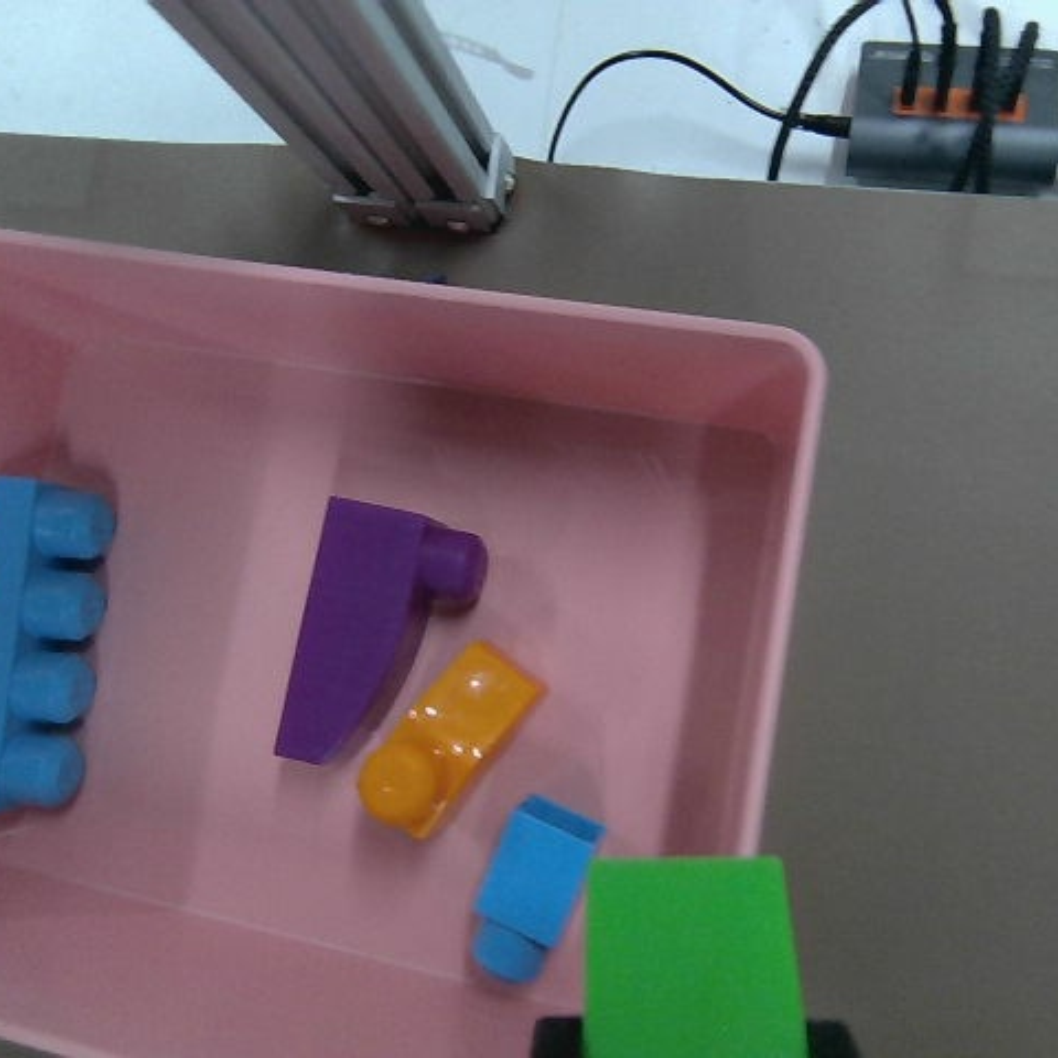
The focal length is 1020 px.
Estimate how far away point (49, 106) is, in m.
0.577
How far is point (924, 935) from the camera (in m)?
0.356
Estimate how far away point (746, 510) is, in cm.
38.1
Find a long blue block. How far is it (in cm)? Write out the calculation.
Pixel: (40, 600)
Edge pixels: (11, 808), (55, 485)
Apparent size = sqrt((55 - 11)^2 + (808 - 485)^2) = 326 px
Actual size ≈ 12.6 cm
Depth = focal length * actual size / apparent size = 1020 * 12.6 / 326 = 39.4 cm
